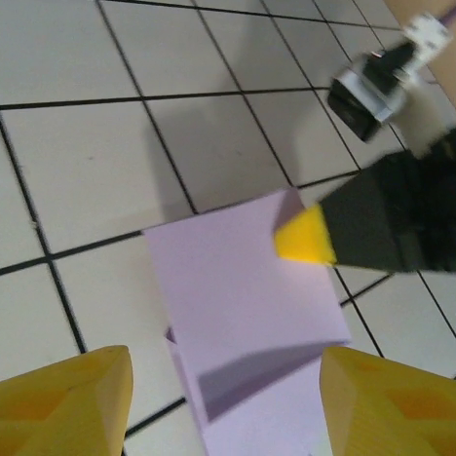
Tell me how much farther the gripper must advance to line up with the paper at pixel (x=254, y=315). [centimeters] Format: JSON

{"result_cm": 10.3}

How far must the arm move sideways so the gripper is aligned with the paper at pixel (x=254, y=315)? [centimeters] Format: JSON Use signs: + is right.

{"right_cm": 1.8}

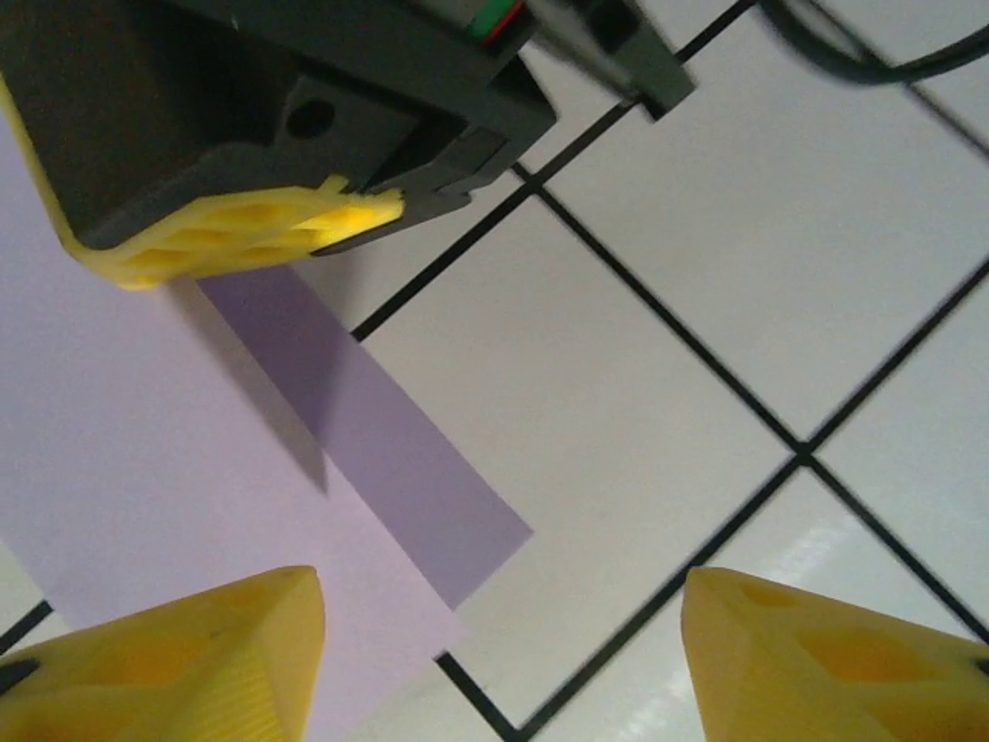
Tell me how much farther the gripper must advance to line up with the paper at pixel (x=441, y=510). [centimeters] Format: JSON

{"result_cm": 5.2}

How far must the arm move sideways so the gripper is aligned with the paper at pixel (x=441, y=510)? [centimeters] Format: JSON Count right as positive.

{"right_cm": -1.4}

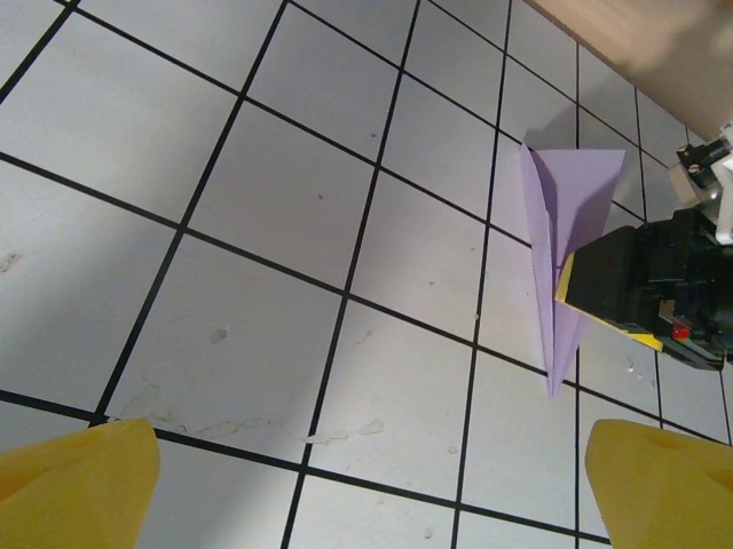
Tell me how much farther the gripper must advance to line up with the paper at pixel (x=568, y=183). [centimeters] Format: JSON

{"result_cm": 34.3}

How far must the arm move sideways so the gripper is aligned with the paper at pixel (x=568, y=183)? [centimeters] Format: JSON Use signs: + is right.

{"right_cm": 18.5}

